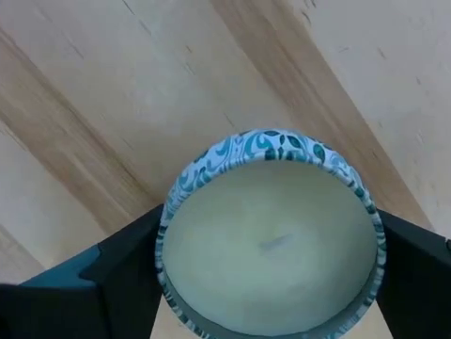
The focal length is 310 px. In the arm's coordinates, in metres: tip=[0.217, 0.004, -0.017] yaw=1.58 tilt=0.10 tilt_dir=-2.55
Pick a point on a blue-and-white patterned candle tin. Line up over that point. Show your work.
Blue-and-white patterned candle tin: pixel (269, 246)
Where the gripper would land: (269, 222)
Offset right in the image ~ -0.001 m
Offset up in the image ~ 0.003 m
Image right, in the arm's axes = (cos(yaw), sin(yaw)) = (cos(1.58), sin(1.58)) = (-0.009, 1.000)
Image up, in the arm's axes = (-sin(yaw), cos(yaw)) = (-1.000, -0.009)
Move = offset right * image right + offset up * image up = -0.001 * (-0.009, 1.000) + 0.003 * (-1.000, -0.009) = (-0.003, -0.001) m
Goal = tip + move = (0.217, 0.004) + (-0.003, -0.001) = (0.214, 0.003) m
Distance to move = sqrt((-0.003)**2 + (-0.001)**2) = 0.003 m
Lined up to begin with (within 0.02 m)? 0.003 < 0.02, so yes
